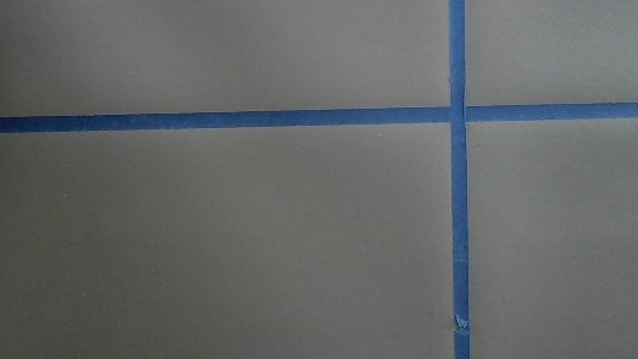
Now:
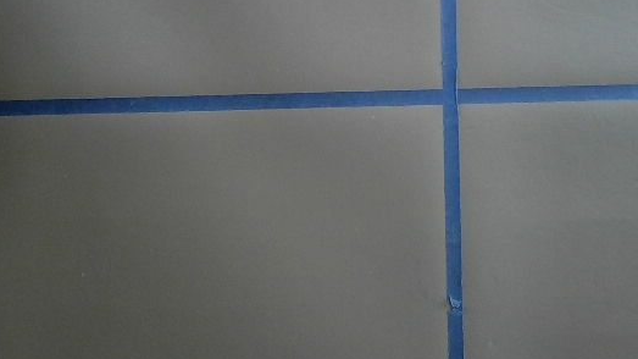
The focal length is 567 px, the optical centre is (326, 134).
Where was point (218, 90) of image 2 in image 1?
[222, 108]
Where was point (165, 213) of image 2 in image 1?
[167, 232]
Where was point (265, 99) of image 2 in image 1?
[269, 116]
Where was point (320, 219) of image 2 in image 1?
[325, 238]
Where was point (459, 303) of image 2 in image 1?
[466, 323]
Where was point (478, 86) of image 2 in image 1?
[487, 103]
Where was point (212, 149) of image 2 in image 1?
[215, 167]
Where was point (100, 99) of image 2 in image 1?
[100, 116]
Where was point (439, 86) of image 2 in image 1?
[447, 103]
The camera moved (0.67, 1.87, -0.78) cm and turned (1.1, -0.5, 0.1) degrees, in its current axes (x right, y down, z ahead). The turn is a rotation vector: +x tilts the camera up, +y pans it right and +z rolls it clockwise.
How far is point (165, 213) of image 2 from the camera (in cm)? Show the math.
In image 1: (167, 232)
Lens distortion: small
Without the rotation = (167, 232) rotated by (-1.1, 0.5, -0.1) degrees = (172, 243)
Disparity in y = 243 − 213 = 30 px
Pixels from centre = 243 − 134 = 109 px
Depth = (focal length × move down − pixels from centre × move ahead) ÷ disparity = (567 × 1.87 − 109 × (-0.78)) ÷ 30 = (1060.29 − (-85.02)) ÷ 30 = 1145.31 ÷ 30 = 38.2 cm
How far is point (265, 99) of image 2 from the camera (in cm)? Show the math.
In image 1: (269, 116)
Lens distortion: small
Without the rotation = (269, 116) rotated by (-1.1, 0.5, -0.1) degrees = (274, 127)
Disparity in y = 127 − 99 = 28 px
Pixels from centre = 127 − 134 = -7 px
Depth = (focal length × move down − pixels from centre × move ahead) ÷ disparity = (567 × 1.87 − (-7) × (-0.78)) ÷ 28 = (1060.29 − 5.46) ÷ 28 = 1054.83 ÷ 28 = 37.7 cm
